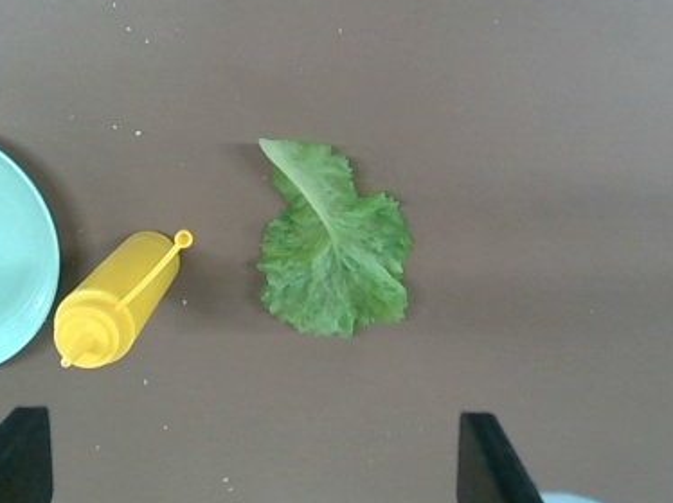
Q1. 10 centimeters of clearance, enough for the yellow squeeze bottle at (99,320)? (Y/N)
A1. Y

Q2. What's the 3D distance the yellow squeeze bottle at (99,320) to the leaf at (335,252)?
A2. Approximately 19.2 centimeters

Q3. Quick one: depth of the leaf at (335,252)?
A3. Approximately 52.2 centimeters

